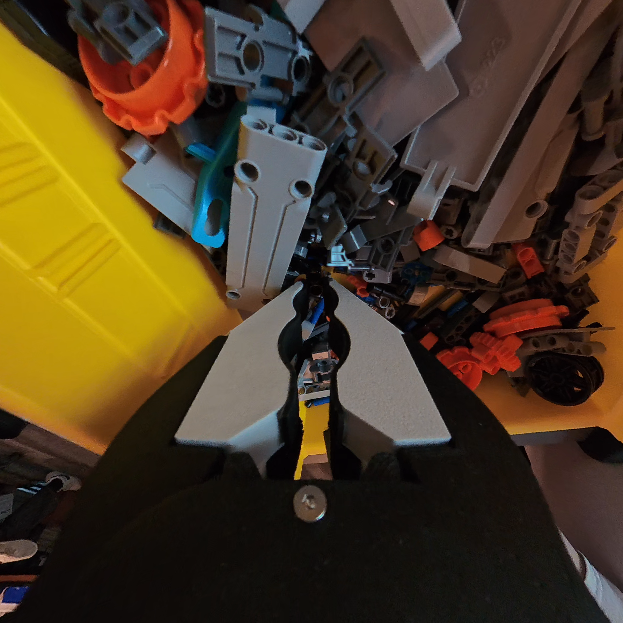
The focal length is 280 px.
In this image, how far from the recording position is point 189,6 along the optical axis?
7.3 cm

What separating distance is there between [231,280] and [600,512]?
417mm

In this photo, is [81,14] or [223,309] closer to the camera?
[81,14]

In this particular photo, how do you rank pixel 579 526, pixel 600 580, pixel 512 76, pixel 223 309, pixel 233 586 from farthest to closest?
pixel 579 526, pixel 600 580, pixel 223 309, pixel 512 76, pixel 233 586

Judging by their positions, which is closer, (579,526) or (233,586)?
(233,586)

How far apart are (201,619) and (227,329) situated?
0.366 ft

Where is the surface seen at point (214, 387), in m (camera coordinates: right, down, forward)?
(-0.026, 0.021, 0.078)

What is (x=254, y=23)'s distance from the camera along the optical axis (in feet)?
0.21

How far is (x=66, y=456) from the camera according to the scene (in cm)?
229.8

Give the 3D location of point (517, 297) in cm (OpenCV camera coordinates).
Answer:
(10.7, -0.8, 14.3)

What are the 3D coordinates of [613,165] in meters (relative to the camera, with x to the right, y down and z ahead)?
(0.104, -0.051, 0.094)

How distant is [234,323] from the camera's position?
0.488ft

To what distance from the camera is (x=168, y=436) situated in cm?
6.7

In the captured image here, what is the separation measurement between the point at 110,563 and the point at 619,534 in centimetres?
41.9

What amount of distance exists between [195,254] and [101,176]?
42 mm

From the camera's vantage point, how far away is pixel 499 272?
5.20 inches

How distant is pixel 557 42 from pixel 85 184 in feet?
0.42

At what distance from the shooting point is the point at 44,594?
4.5 centimetres

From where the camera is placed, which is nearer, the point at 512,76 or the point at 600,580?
the point at 512,76

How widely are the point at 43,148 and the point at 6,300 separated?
0.140 feet

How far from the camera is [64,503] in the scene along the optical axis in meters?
2.46

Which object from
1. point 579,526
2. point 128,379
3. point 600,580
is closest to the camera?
point 128,379

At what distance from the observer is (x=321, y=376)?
0.616ft
